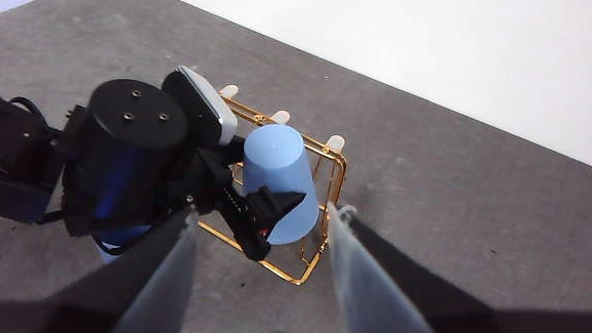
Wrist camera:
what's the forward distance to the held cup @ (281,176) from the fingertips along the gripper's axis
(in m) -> Approximately 0.184 meters.
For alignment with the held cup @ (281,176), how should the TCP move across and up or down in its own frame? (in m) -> 0.007 meters right, 0.081 meters down.
